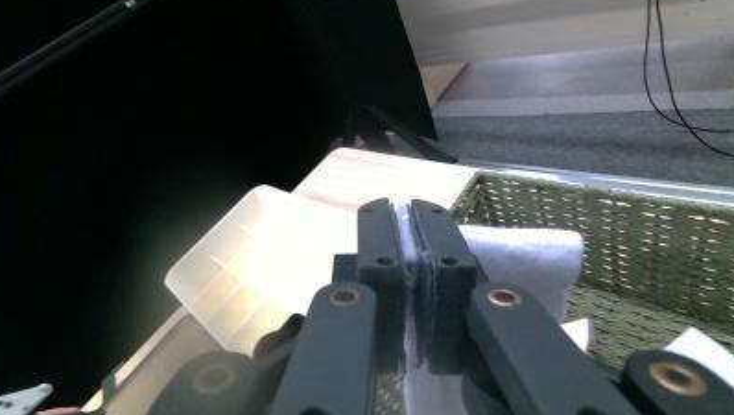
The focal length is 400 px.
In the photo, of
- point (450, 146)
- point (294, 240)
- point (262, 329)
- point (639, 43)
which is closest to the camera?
point (262, 329)

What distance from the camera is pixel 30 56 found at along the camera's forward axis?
1.032 meters

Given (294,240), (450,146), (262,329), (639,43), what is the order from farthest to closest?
(450,146) → (639,43) → (294,240) → (262,329)

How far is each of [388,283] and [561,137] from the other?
62.17 inches

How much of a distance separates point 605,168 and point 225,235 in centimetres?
120.0

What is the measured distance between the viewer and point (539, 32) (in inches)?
54.80

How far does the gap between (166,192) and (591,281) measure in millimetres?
1313

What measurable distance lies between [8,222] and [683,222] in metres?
1.424

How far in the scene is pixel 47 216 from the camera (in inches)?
44.10

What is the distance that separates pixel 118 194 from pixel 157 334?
32.08 inches

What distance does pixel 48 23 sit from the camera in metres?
1.055

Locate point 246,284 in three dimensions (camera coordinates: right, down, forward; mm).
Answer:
(-158, 101, 521)

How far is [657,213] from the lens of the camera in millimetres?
268

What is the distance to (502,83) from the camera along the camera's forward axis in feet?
6.231

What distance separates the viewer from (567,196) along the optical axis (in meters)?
0.310

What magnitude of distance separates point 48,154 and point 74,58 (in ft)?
0.906

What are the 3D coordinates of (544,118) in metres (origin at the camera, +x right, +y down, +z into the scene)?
(0.701, -0.349, 1.576)

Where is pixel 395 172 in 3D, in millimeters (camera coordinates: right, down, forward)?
(44, -54, 622)

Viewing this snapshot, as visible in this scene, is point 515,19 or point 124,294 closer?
point 124,294

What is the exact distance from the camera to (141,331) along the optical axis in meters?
1.353

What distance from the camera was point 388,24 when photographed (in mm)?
1322

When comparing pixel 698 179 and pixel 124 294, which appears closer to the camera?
pixel 698 179
